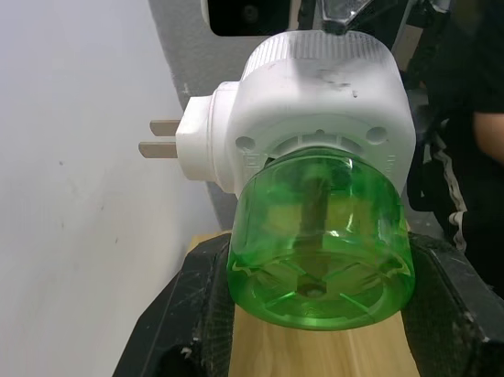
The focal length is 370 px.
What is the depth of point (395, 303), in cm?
7.9
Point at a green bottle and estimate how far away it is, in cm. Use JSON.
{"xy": [320, 261], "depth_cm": 7.1}
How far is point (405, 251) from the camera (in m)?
0.075
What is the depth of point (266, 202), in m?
0.079
